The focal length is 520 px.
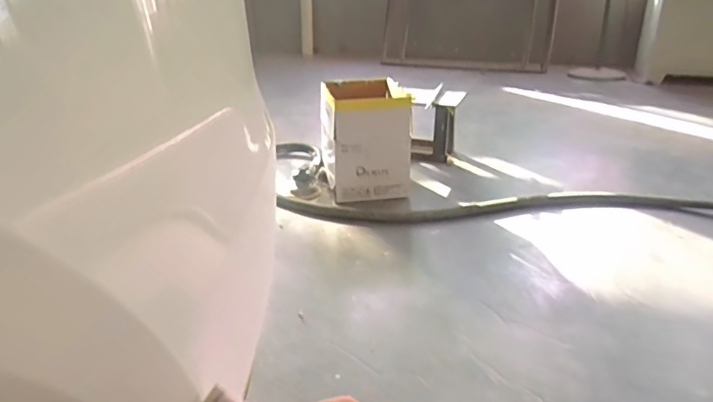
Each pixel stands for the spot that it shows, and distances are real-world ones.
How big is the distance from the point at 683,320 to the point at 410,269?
2.124ft

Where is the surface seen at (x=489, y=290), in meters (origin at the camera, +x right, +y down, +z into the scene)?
(0.328, 0.221, 1.273)

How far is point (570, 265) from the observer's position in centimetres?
139.0

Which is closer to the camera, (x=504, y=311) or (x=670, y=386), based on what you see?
(x=670, y=386)

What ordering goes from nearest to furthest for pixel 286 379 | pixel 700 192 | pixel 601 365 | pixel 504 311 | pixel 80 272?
pixel 80 272 → pixel 286 379 → pixel 601 365 → pixel 504 311 → pixel 700 192

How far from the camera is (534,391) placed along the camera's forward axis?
1.03 meters

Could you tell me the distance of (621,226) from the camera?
1.53 metres

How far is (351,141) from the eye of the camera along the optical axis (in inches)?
68.09

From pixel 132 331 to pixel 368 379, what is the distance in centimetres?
46.7

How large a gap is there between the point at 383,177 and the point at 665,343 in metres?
0.97

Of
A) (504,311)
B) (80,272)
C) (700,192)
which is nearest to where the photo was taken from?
(80,272)

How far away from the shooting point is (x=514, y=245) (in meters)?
1.50

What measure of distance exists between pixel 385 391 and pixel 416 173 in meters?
1.17

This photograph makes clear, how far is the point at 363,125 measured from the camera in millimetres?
1721

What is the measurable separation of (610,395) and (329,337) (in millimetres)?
560

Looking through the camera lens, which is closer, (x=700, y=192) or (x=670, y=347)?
(x=670, y=347)

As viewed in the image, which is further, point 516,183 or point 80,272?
point 516,183

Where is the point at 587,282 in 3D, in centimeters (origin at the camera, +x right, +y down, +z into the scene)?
(59.6, 20.9, 132.9)

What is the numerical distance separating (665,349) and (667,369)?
0.234ft

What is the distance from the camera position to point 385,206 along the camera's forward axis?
1.73m

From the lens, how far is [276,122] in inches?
109.42

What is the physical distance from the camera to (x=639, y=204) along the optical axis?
157.8 cm

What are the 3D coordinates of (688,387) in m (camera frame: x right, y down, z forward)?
(0.654, 0.367, 1.014)
